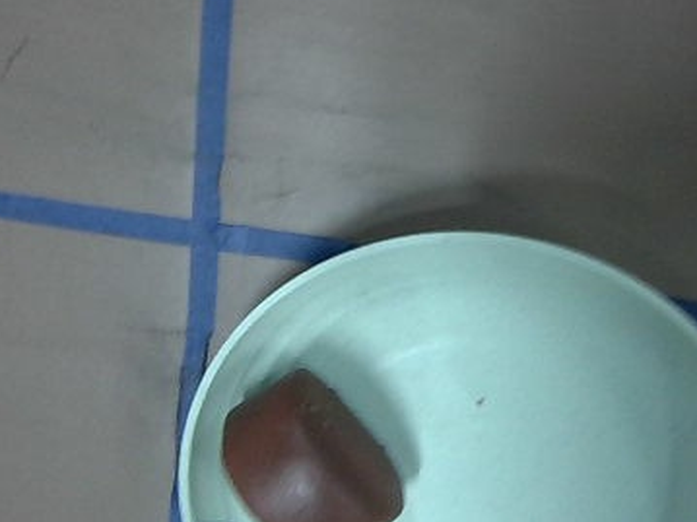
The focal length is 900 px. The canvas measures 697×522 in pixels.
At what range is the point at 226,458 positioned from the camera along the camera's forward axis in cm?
29.7

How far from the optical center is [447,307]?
30.5 cm

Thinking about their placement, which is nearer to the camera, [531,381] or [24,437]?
[531,381]

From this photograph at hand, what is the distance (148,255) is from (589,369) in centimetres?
15.8

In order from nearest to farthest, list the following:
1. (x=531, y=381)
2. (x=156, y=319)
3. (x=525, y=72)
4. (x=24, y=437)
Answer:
(x=525, y=72)
(x=531, y=381)
(x=156, y=319)
(x=24, y=437)

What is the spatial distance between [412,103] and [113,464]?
0.18 meters

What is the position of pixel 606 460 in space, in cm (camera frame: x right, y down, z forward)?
(9.0, 7.0, 30.9)

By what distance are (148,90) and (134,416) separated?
12.1 cm

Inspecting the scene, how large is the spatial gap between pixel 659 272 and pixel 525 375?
0.189 ft

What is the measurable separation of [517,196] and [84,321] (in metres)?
0.16

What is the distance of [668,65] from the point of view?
0.882 feet

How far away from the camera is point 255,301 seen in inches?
12.67

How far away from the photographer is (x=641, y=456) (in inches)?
12.06

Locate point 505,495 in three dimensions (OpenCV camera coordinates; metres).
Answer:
(0.056, 0.084, 0.322)

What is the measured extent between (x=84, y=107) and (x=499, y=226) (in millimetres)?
146

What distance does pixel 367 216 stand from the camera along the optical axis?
0.30 meters

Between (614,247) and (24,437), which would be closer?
(614,247)

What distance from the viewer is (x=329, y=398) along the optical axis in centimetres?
30.6

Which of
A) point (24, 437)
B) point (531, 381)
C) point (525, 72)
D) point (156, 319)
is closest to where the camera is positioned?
point (525, 72)

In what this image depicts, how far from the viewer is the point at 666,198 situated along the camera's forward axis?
281mm

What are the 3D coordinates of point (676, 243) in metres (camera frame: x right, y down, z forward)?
(0.107, -0.006, 0.285)

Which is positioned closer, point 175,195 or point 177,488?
point 175,195

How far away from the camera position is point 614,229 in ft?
0.94
